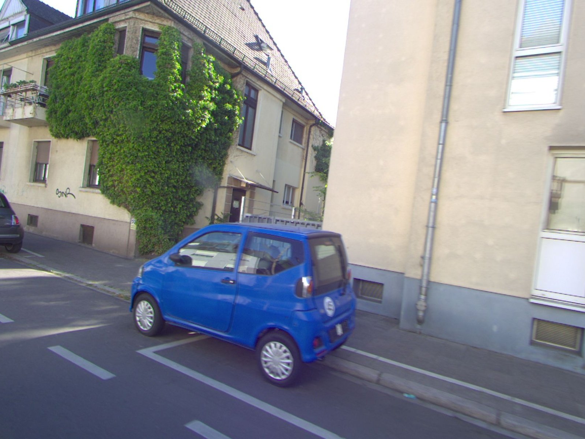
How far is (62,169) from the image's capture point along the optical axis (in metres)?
12.6

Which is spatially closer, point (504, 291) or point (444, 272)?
point (504, 291)

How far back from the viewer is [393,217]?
277 inches

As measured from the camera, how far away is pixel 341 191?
7599mm

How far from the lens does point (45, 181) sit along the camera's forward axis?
13.6m

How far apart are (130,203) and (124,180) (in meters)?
0.63

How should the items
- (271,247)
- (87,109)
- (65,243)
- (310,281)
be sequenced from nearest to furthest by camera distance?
1. (310,281)
2. (271,247)
3. (87,109)
4. (65,243)

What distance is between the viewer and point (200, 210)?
503 inches

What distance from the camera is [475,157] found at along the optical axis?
5.78 meters

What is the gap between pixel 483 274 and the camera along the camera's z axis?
561 cm

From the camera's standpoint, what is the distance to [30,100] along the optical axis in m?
14.1

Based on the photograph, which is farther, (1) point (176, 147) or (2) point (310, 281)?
(1) point (176, 147)

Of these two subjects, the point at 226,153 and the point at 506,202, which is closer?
the point at 506,202

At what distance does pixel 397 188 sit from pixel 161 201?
23.5 feet

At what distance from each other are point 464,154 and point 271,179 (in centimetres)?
1040

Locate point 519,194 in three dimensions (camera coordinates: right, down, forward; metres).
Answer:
(3.42, -0.37, 5.45)

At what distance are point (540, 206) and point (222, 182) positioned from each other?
10.1 metres

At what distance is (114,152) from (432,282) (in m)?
9.19

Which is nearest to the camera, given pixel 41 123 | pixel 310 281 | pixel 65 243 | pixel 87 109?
pixel 310 281

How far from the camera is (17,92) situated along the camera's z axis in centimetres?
1254

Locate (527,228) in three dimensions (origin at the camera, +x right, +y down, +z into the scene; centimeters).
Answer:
(350, 12, 537)

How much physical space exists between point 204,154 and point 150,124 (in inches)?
96.4

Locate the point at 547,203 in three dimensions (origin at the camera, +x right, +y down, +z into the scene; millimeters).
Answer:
(3836, -230, 5439)
